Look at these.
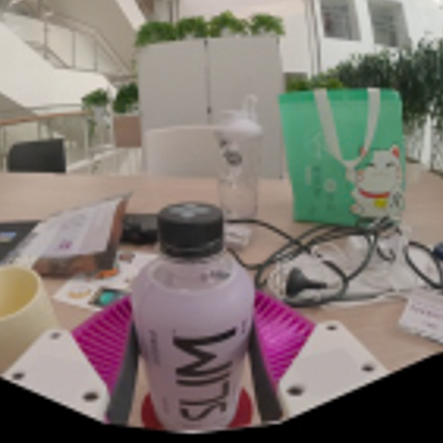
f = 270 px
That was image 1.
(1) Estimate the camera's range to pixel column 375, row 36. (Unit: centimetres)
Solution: Approximately 472.1 cm.
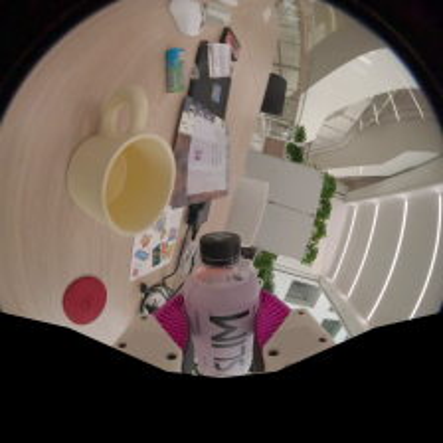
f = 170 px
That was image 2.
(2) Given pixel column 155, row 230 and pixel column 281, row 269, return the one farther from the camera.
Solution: Pixel column 281, row 269.
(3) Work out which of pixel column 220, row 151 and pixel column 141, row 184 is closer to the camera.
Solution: Pixel column 141, row 184.
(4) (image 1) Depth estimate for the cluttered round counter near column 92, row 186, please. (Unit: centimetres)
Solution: Approximately 80.2 cm.
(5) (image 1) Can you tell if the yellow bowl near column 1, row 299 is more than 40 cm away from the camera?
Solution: No.
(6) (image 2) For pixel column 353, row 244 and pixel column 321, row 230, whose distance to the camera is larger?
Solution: Pixel column 353, row 244.
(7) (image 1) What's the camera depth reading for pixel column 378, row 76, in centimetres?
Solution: Approximately 313.6 cm.
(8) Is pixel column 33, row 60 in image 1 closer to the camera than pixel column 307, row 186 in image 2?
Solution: No.
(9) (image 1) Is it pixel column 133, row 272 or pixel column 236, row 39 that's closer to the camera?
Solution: Pixel column 133, row 272.
